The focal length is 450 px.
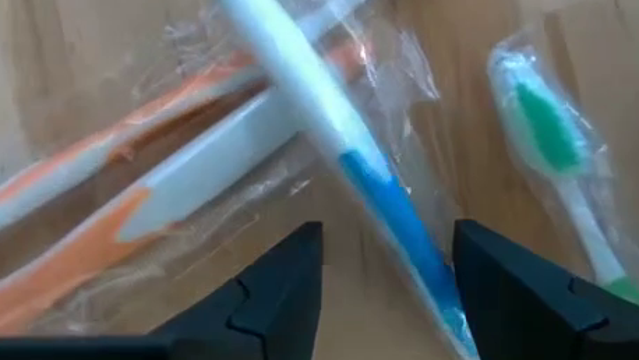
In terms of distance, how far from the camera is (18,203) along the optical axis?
0.325 ft

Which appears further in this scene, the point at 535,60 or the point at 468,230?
the point at 535,60

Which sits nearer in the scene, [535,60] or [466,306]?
[466,306]

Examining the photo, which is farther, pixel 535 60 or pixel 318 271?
pixel 535 60

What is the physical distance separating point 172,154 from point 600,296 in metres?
0.088

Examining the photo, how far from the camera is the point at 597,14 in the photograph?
120 mm

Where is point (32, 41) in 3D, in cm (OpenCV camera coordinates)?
(-6.4, -3.1, 10.3)

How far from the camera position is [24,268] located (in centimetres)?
10.0

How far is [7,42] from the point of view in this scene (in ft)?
0.337

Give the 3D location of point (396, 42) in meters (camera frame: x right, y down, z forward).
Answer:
(0.020, -0.035, 0.113)

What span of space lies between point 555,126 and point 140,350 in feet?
0.321

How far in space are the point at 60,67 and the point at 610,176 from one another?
0.470ft

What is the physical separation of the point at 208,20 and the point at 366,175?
0.053 metres

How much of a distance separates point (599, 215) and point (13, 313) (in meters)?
0.145

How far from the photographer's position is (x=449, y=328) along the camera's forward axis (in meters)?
0.112

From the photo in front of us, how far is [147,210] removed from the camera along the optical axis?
0.333 feet

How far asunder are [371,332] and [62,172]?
8.0 cm

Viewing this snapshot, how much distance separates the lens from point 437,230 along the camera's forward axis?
0.116m

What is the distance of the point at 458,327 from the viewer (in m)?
0.110

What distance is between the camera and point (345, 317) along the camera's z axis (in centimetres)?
11.4

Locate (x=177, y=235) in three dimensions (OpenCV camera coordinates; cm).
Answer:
(-3.2, 1.3, 10.8)
